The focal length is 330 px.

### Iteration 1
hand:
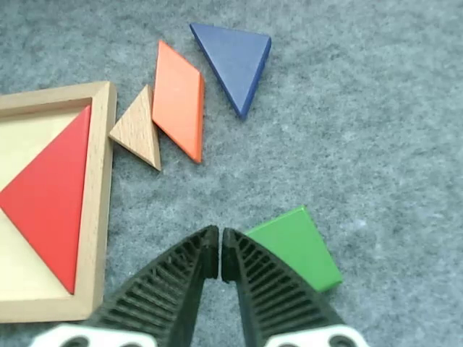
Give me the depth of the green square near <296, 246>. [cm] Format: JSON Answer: {"result_cm": 13.7}
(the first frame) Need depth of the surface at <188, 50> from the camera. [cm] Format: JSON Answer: {"result_cm": 18.8}

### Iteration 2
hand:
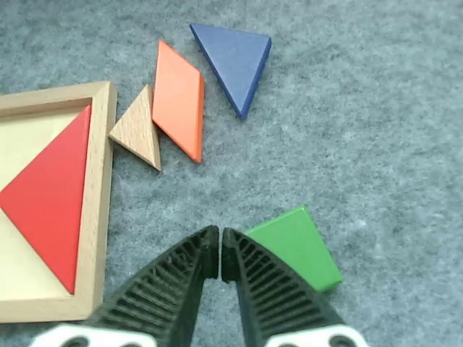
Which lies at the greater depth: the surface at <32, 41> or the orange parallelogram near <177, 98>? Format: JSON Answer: {"result": "surface at <32, 41>"}
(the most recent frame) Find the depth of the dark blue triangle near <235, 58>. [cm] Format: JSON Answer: {"result_cm": 16.8}

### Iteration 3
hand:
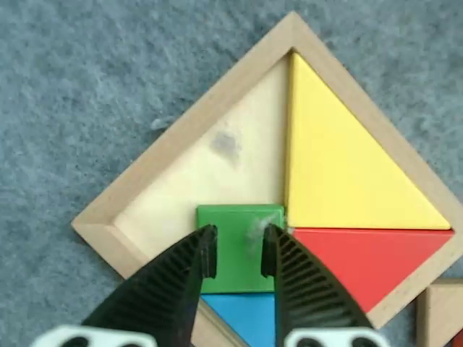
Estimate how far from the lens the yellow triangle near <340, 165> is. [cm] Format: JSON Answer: {"result_cm": 13.0}
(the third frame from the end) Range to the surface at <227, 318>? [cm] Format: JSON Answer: {"result_cm": 14.1}
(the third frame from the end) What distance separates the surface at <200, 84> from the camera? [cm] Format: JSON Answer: {"result_cm": 16.9}
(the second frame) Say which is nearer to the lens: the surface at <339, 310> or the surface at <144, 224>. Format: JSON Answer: {"result": "surface at <339, 310>"}
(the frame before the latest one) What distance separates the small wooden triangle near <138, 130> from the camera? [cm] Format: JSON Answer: {"result_cm": 16.6}
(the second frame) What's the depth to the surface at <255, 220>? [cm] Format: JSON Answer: {"result_cm": 15.2}
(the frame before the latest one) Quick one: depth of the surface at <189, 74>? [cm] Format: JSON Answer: {"result_cm": 17.1}
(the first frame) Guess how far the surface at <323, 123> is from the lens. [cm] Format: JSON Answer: {"result_cm": 16.2}
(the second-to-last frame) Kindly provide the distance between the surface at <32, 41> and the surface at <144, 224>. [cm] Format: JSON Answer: {"result_cm": 14.8}
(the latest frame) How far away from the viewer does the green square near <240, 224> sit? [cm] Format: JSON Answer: {"result_cm": 13.1}
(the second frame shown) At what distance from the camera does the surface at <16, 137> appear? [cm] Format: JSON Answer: {"result_cm": 18.4}
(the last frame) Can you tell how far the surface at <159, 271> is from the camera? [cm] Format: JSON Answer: {"result_cm": 9.5}
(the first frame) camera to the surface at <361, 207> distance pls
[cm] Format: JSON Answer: {"result_cm": 14.7}
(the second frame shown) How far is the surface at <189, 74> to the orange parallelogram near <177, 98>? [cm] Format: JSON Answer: {"result_cm": 1.5}
